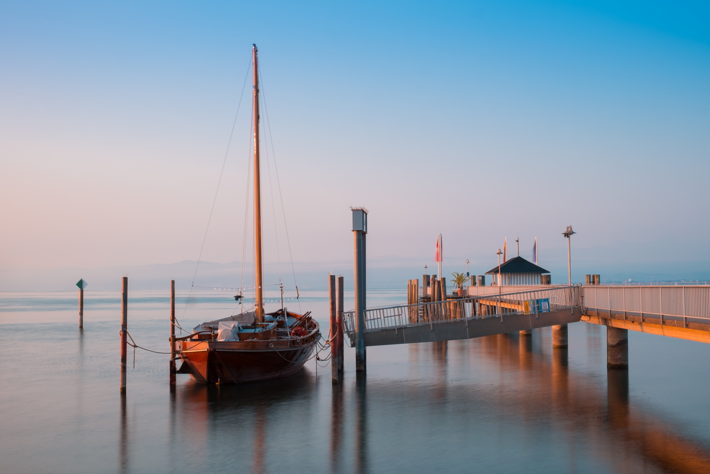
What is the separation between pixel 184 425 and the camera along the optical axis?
16219 mm

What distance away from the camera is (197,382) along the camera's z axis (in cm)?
2269

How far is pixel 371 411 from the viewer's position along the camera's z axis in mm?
17406

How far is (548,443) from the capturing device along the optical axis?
44.1 feet

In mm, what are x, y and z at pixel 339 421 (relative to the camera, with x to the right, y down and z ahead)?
(-476, 5484, 16516)

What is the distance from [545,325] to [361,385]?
24.4ft

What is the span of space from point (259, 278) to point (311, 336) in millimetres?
3458

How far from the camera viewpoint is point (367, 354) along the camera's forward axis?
3206 centimetres

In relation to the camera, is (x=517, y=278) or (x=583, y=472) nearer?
(x=583, y=472)

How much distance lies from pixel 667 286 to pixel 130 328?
49.6 meters

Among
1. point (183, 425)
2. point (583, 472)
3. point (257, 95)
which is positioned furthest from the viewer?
point (257, 95)

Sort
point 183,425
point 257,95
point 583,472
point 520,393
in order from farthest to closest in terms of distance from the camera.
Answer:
point 257,95
point 520,393
point 183,425
point 583,472

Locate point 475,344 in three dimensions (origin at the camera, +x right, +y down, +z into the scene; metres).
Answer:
(7.95, 7.06, 36.56)

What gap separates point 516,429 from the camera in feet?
49.0

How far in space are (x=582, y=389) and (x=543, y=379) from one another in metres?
2.18

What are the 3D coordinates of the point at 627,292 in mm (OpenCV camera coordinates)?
(9433, 1905, 19219)

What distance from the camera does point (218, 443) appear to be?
47.0 feet

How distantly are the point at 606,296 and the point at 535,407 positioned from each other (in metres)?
5.54

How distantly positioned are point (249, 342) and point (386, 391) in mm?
5371

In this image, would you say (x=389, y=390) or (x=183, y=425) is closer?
(x=183, y=425)

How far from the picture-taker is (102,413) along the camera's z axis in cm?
1825

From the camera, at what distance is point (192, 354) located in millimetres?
20516

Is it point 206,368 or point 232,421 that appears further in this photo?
point 206,368
